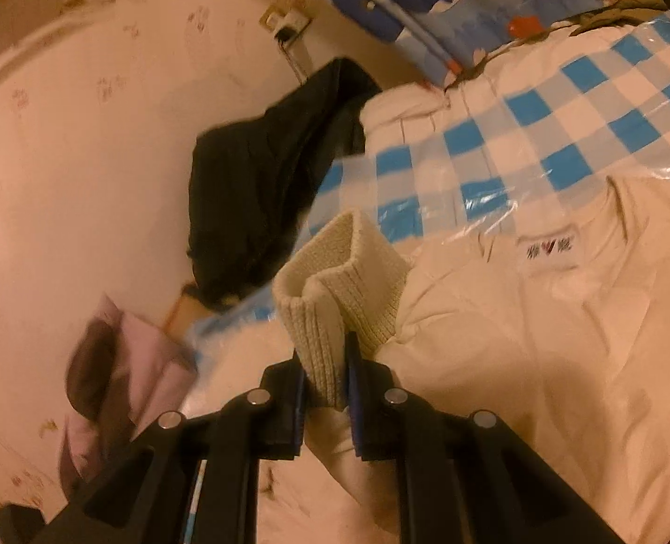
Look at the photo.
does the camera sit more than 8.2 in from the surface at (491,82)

Yep.

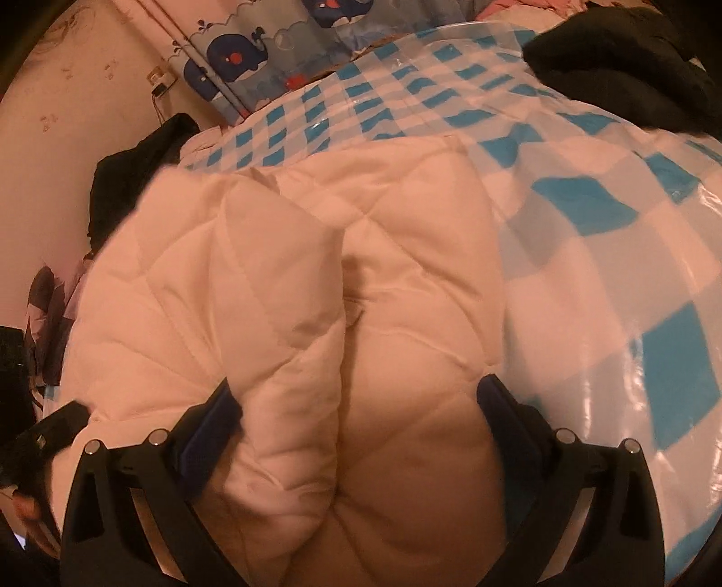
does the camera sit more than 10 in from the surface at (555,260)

Nope.

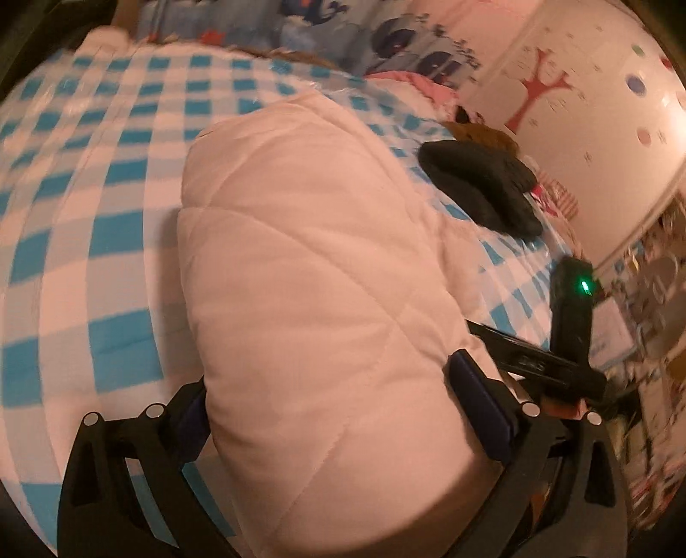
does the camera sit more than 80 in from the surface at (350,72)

Nope.

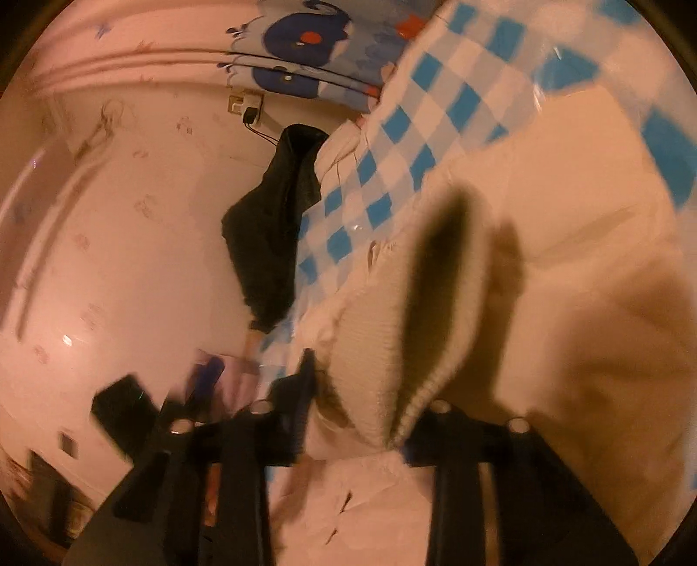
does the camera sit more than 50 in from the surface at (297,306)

Nope.

